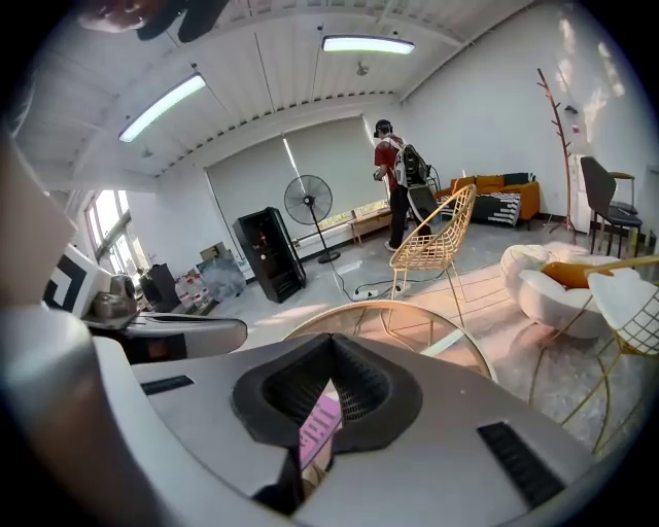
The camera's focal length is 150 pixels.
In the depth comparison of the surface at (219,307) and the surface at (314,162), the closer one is the surface at (219,307).
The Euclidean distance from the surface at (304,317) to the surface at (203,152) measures 11.6ft.
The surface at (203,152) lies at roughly 7.2ft from the camera.
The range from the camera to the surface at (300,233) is 10.4ft.
